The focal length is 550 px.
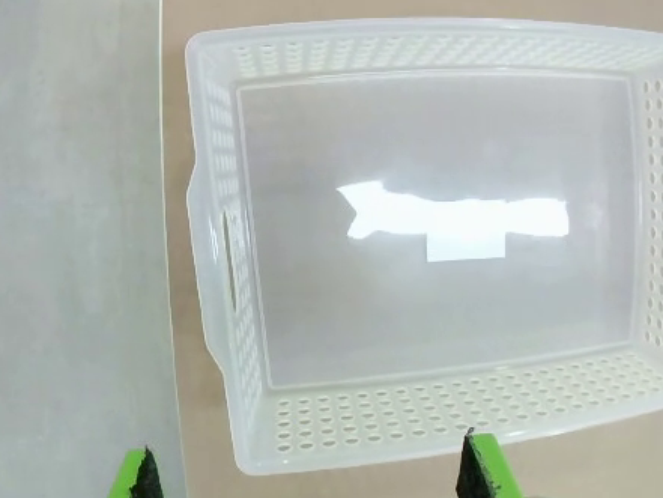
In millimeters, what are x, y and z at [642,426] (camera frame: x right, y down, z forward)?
(245, 132, 361)

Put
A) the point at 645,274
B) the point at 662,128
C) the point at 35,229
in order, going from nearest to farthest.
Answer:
the point at 662,128, the point at 645,274, the point at 35,229

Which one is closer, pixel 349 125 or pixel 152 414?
pixel 349 125

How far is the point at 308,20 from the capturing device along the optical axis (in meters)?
0.298

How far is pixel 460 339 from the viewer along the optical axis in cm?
33.5

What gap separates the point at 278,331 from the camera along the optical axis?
12.75 inches

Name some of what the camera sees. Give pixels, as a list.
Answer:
- basket (229, 238)

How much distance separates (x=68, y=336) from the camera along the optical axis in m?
1.160

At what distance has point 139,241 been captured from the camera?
1.143 metres

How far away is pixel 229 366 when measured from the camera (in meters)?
0.253

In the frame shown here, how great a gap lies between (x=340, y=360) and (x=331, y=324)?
0.95 inches

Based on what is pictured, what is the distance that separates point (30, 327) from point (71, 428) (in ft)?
0.901

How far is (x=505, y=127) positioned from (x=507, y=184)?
3.5cm

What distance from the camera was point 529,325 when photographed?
33.8cm

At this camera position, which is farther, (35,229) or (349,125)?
(35,229)

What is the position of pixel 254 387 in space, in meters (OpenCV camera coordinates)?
(-0.043, 0.078, 0.299)

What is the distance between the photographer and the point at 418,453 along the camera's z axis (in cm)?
26.5

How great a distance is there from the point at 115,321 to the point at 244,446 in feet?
3.331
